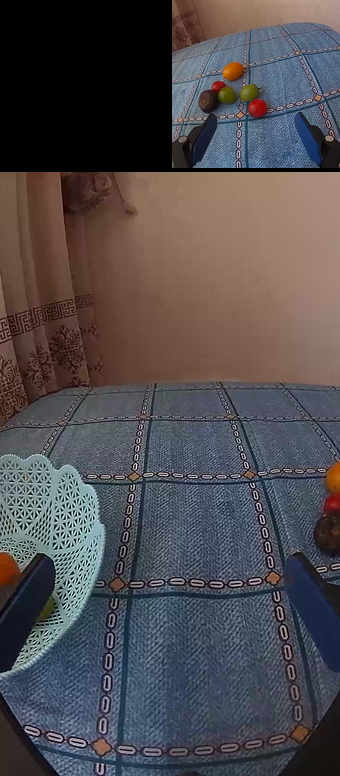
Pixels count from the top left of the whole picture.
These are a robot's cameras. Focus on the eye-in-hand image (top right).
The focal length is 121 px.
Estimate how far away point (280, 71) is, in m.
0.235
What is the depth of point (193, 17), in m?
0.877
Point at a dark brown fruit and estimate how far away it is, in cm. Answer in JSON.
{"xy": [207, 101], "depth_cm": 19.0}
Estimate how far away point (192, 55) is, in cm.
39.4
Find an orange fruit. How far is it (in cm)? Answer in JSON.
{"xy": [233, 71], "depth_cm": 23.4}
